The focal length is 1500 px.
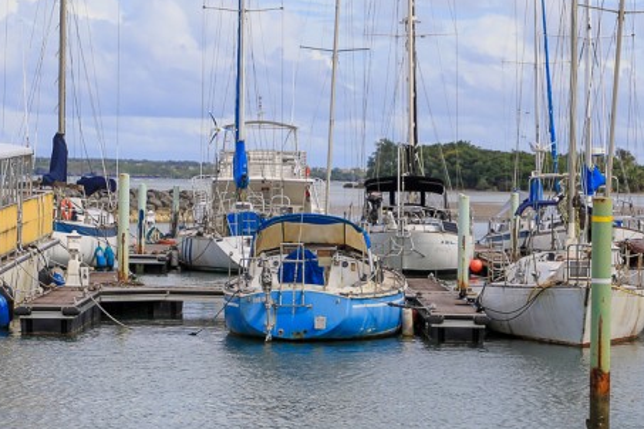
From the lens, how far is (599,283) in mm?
23593

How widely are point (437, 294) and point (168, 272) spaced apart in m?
16.7

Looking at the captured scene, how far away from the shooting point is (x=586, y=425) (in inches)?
982

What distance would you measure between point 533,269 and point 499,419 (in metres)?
9.47

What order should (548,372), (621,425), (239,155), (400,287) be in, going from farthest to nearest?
1. (239,155)
2. (400,287)
3. (548,372)
4. (621,425)

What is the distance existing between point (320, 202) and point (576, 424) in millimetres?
30575

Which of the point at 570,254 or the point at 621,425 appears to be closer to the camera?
the point at 621,425

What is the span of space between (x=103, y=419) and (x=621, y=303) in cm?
1338

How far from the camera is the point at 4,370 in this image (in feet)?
95.1

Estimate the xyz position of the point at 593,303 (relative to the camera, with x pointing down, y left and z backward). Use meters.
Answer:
(1.37, -4.20, -23.32)

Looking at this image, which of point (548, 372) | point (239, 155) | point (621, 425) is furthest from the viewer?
point (239, 155)

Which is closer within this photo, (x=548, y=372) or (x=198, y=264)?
(x=548, y=372)

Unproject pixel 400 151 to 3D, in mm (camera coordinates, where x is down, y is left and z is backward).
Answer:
(-2213, -2735, -52515)

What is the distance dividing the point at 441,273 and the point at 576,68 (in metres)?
17.5

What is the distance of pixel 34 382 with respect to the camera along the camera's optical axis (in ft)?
91.2

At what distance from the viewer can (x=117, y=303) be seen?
39.7 metres

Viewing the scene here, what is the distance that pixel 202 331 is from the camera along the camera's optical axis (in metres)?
36.3

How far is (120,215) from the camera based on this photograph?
44697 millimetres

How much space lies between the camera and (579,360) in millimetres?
31507

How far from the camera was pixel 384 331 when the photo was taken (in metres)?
34.3

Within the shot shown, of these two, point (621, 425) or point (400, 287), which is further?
point (400, 287)

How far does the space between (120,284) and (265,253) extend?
6.96 metres

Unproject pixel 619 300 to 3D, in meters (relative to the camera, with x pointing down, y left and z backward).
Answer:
(1.89, -6.53, -33.10)
